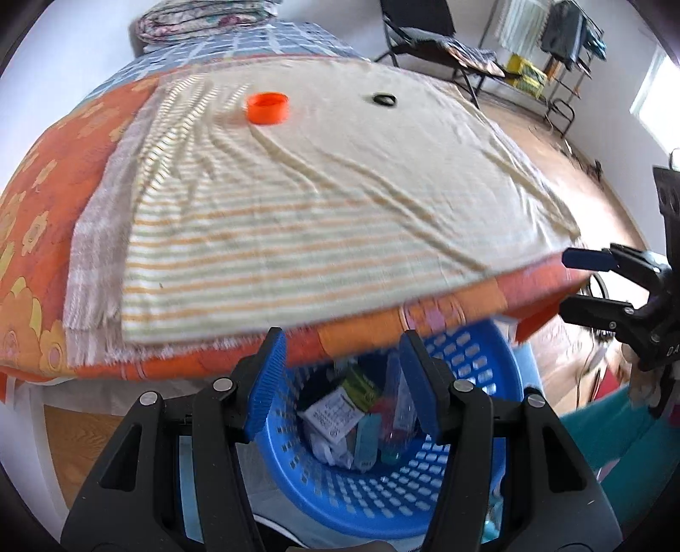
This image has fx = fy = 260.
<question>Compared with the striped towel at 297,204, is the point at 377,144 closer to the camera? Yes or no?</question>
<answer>no</answer>
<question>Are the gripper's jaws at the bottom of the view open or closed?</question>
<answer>The jaws are open, with a gap between them.</answer>
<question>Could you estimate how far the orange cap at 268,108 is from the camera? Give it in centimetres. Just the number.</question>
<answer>22.7</answer>
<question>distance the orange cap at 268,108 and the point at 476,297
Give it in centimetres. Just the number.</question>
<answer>26.6</answer>
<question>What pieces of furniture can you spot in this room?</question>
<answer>A bed, a folding chair and a clothes rack.</answer>
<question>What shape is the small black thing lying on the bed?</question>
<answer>It is a round ring.</answer>
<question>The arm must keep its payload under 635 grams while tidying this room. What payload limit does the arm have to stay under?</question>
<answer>635 grams</answer>
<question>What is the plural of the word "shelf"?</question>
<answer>The plural of "shelf" is "shelves".</answer>
